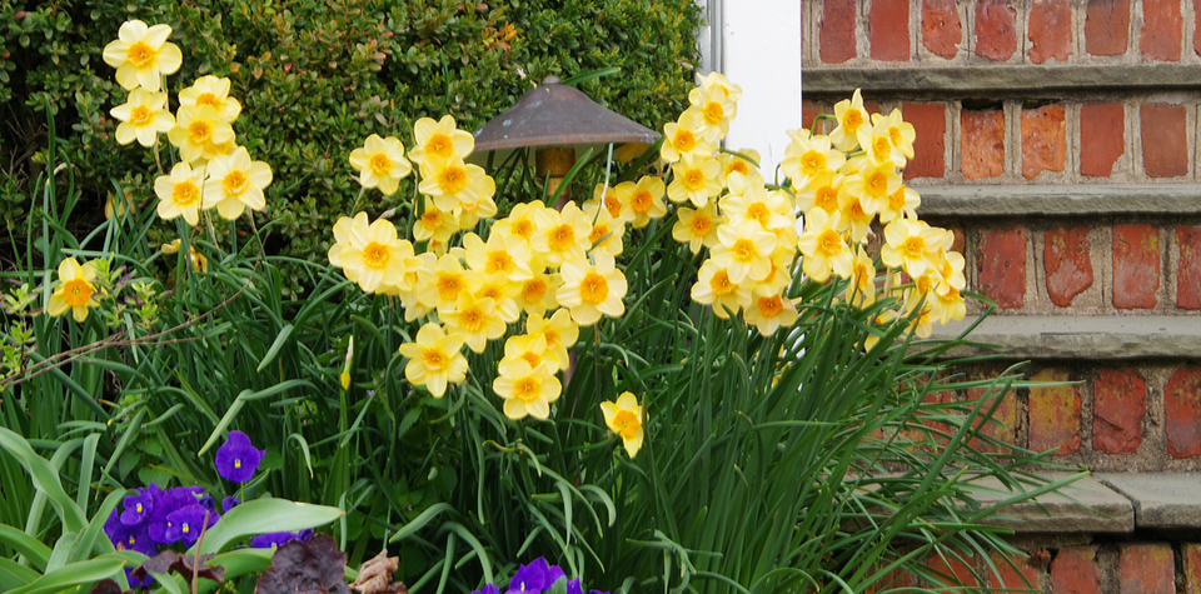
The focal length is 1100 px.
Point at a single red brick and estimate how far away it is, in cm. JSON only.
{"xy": [1055, 414], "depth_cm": 130.7}
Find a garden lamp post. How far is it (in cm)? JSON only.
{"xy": [557, 129], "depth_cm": 94.4}
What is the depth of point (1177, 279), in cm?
141.9
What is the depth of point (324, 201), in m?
1.307
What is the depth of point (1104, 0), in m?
1.648
